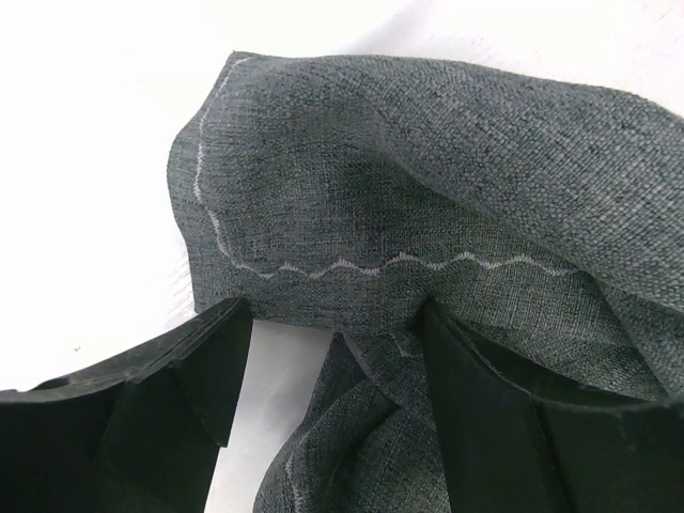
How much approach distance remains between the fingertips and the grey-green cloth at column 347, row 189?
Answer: Approx. 9 millimetres
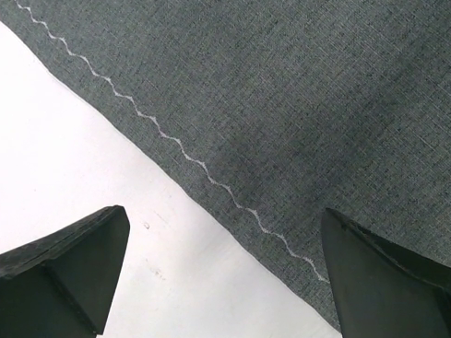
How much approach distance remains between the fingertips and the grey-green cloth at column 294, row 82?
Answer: Approx. 92 millimetres
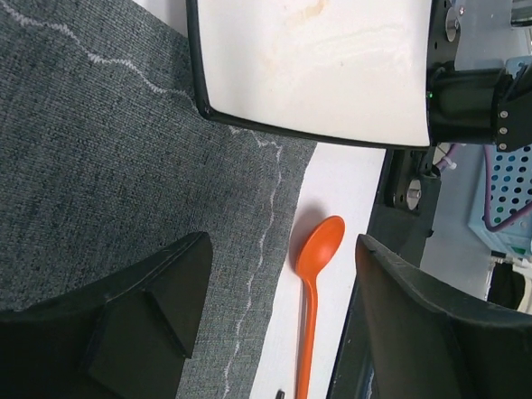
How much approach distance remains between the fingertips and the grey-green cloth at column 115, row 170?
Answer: Approx. 6 millimetres
